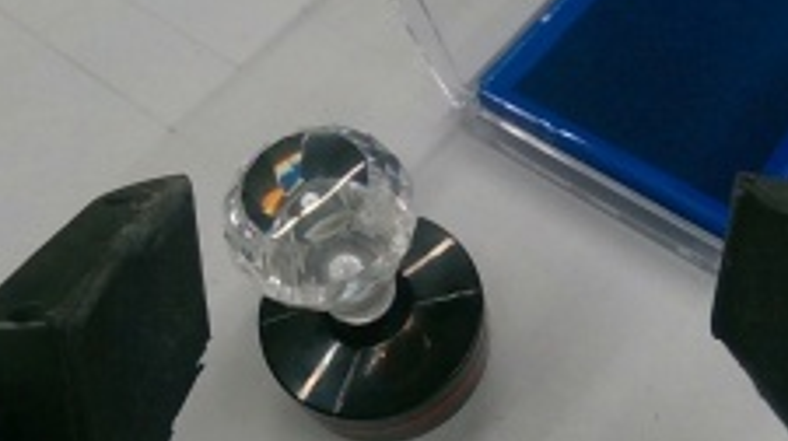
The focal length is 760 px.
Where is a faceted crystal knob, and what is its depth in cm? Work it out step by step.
Location: (316, 229)
Opposite edges: (292, 306), (346, 132)
Size in the image = √((346 − 292)² + (306 − 132)²) = 182 px
Real size ≈ 3.2 cm
Distance = focal length × real size ÷ size in the image = 760 × 3.2 ÷ 182 = 13.4 cm
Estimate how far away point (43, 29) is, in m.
0.266
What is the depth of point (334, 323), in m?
0.169
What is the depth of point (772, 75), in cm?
19.9
